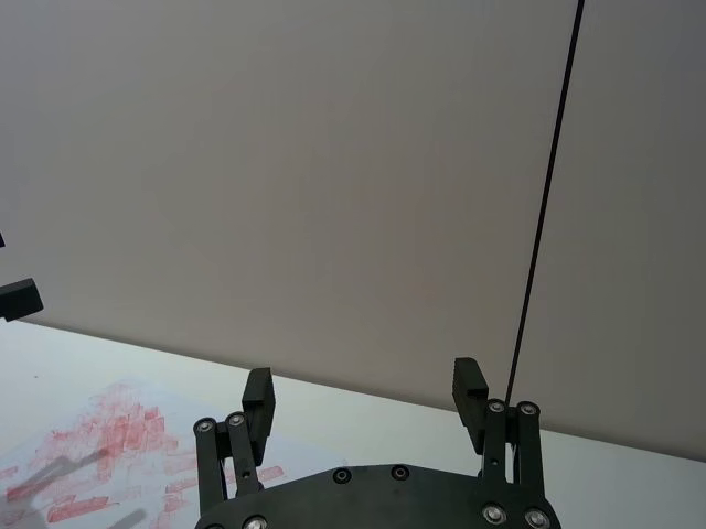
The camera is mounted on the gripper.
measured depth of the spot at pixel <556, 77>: 347 mm
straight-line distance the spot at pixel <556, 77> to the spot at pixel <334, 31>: 191 mm
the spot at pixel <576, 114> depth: 358 mm
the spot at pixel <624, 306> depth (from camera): 401 mm
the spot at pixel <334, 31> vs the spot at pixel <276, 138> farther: the spot at pixel <276, 138>
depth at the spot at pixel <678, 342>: 397 mm
